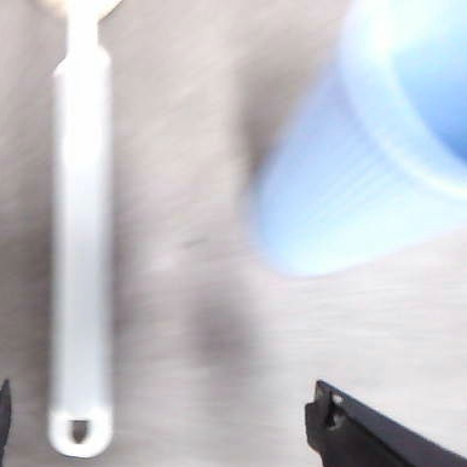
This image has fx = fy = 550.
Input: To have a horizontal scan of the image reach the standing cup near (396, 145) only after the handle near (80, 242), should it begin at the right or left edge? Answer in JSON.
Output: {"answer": "left"}
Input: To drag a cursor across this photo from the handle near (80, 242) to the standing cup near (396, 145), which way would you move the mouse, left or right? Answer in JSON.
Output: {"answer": "right"}
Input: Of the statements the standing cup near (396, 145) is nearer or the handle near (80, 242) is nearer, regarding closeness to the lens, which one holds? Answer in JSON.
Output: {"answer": "the standing cup is nearer"}
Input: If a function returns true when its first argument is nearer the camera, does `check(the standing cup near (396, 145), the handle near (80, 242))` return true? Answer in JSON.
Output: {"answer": "yes"}
